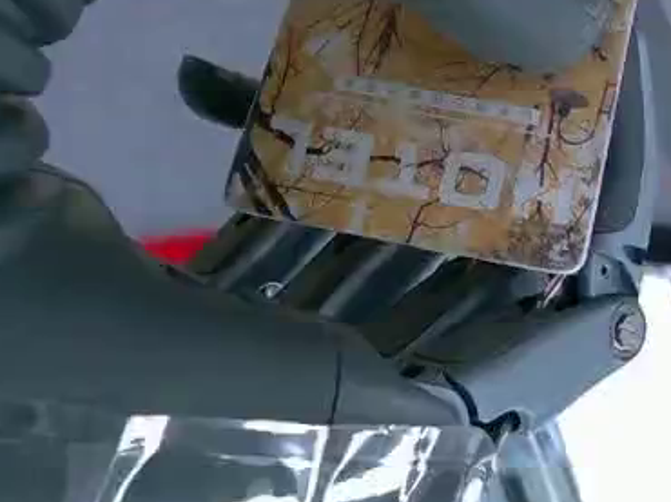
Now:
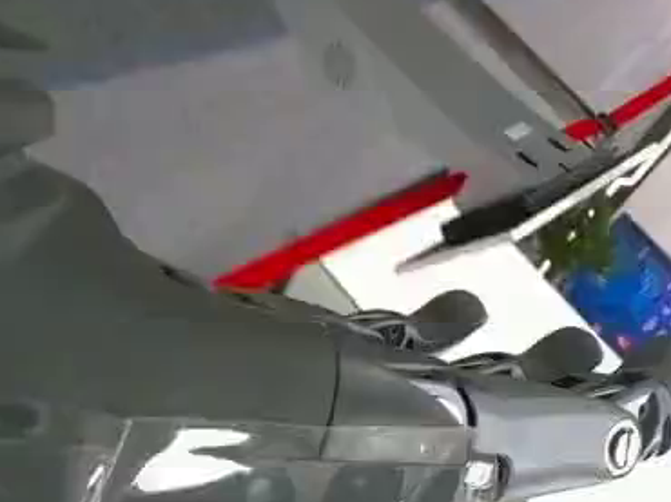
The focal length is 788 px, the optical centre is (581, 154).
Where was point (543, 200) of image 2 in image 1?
out of view
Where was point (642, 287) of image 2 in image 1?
out of view
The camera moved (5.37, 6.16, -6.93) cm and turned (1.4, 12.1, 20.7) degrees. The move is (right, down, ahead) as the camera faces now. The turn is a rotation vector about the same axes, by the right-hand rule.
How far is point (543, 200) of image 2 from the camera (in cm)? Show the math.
Match in image 1: out of view, so can't triangulate
Depth ~ 130.9 cm
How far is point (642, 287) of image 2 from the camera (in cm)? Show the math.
Match in image 1: out of view, so can't triangulate
Depth ~ 836.3 cm
